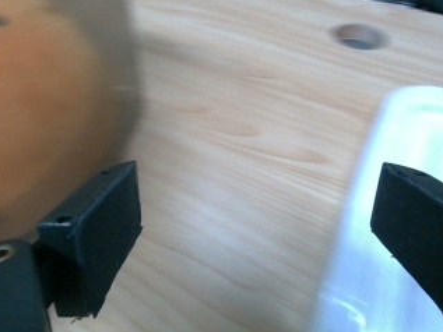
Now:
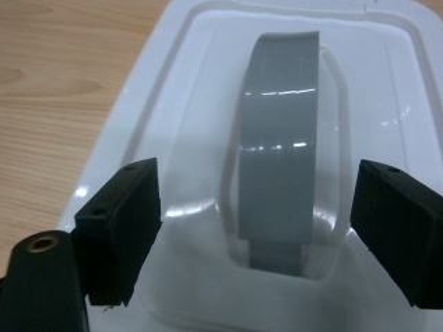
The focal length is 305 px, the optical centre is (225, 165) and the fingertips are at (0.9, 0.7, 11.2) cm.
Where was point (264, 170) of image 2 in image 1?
out of view
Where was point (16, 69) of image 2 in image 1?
[251, 125]
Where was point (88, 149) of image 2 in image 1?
[330, 221]
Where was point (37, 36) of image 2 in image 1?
[264, 99]
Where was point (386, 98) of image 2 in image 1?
out of view
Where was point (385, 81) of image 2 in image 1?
out of view
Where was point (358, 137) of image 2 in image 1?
out of view
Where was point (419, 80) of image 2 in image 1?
out of view
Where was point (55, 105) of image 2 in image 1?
[289, 167]
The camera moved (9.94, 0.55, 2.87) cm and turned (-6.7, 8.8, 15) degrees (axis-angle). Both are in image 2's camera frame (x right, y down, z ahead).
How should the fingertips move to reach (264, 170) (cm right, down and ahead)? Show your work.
Same point in image 1: out of view, so can't triangulate
Depth by eye ≈ 9.9 cm
Right of the camera = (x - centre x) · depth / focal length = (264 - 225) · 9.9 / 305 = 1.3 cm
Down from the camera = (y - centre y) · depth / focal length = (170 - 165) · 9.9 / 305 = 0.2 cm
From the fingertips = (right, down, depth) - fingertips = (1.3, 0.2, 9.9) - (0.9, 0.7, 11.2) = (0.4, -0.5, -1.3) cm
Would closing now pinch that exact spot? yes
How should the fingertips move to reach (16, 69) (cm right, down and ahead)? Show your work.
Same point in image 1: (251, 125)
Lens distortion: small
With the camera's turn undone = (251, 125) rotated by (6.7, -8.8, -15) degrees = (188, 89)
Parallax in x = 188 - 16 = 172 px
Pixels from centre = 188 - 225 = -37 px
Depth = (focal length · move right - pixels from centre · move ahead) / parallax = (305 · 9.94 - (-37) · 2.87) / 172 = (3031.7 - (-106.19)) / 172 = 3137.89 / 172 = 18.2 cm
Right of the camera ≈ -12.6 cm
Down from the camera ≈ -5.9 cm
From the fingertips = (right, down, depth) - fingertips = (-12.6, -5.9, 18.2) - (0.9, 0.7, 11.2) = (-13.5, -6.6, 7.0) cm
Would closing now pinch that exact spot? no
